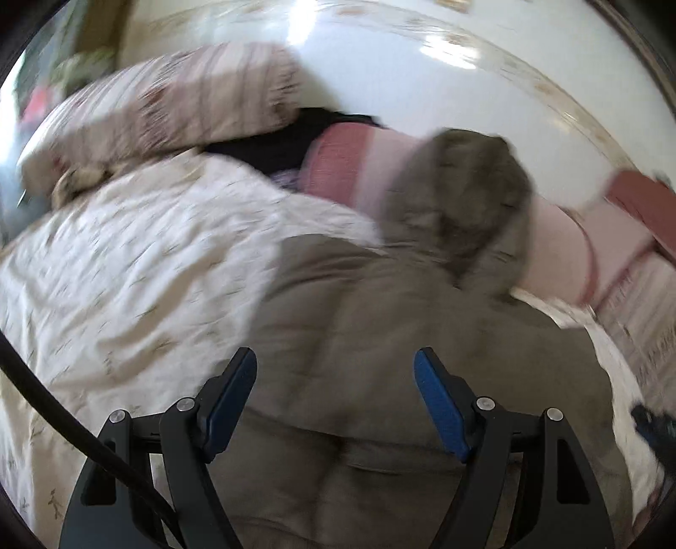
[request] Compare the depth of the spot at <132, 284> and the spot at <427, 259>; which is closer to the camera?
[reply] the spot at <132, 284>
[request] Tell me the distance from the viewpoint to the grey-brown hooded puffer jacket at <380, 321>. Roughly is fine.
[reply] roughly 0.18 meters
